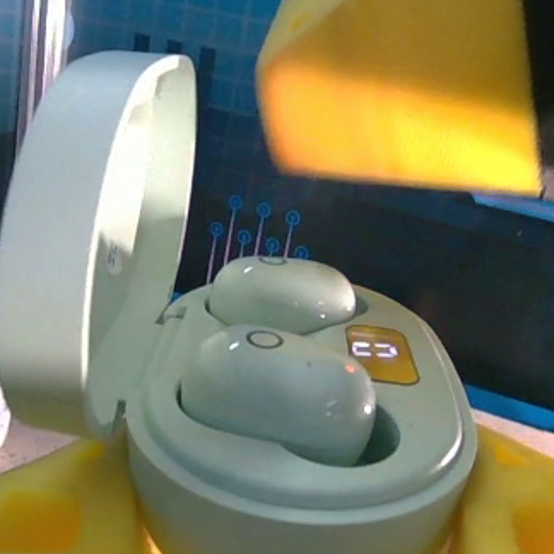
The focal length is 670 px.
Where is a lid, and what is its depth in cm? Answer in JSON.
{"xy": [94, 216], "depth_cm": 5.7}
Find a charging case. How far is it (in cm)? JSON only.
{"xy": [284, 536], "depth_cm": 5.9}
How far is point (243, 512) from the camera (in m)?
0.059
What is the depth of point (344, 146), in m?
0.096
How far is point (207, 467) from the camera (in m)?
0.062
